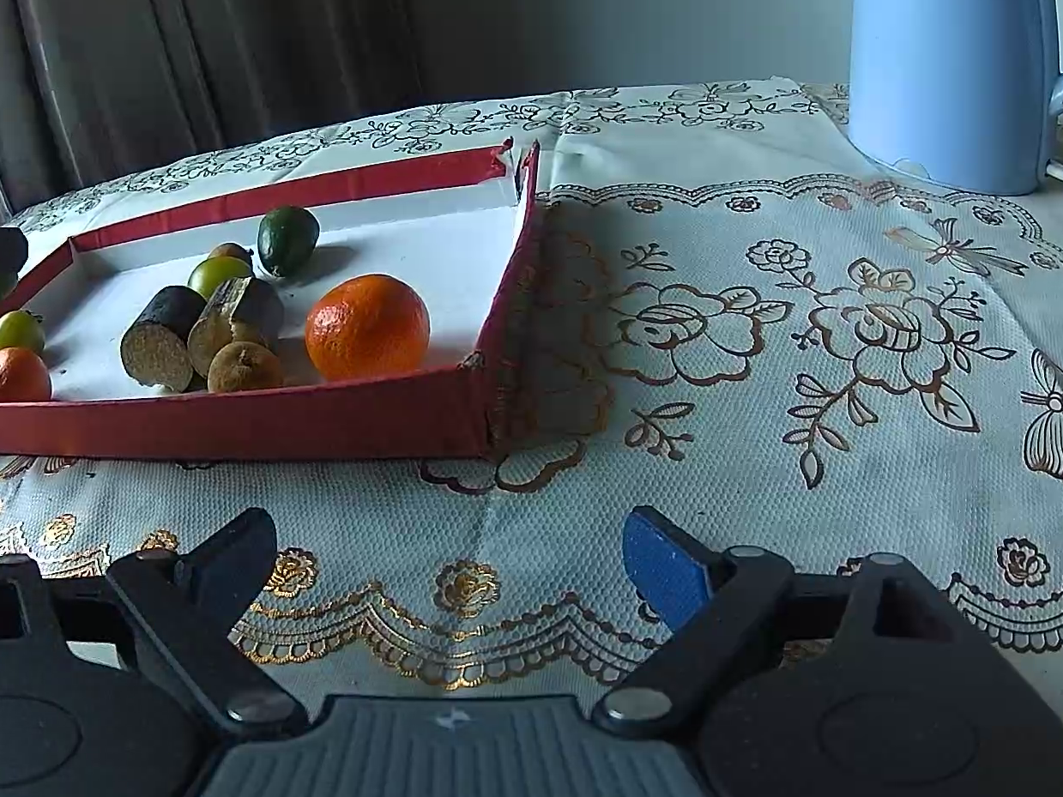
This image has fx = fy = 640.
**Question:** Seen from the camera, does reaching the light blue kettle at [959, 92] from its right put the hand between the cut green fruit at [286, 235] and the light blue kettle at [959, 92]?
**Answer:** no

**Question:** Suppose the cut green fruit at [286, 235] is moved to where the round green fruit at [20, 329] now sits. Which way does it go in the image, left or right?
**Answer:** left

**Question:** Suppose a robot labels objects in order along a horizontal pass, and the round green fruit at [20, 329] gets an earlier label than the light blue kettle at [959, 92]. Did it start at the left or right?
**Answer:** left

